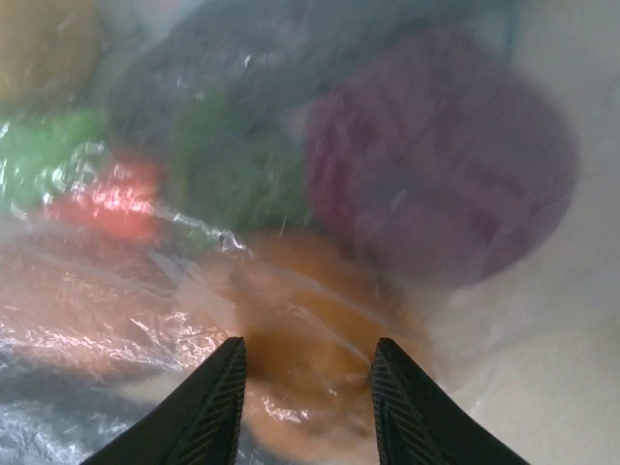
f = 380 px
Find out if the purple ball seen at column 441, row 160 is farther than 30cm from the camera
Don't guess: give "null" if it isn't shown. No.
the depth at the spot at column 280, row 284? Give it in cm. 12.3cm.
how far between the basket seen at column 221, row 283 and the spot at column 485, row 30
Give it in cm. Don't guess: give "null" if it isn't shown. null
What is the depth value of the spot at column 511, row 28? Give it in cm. 10.9cm.
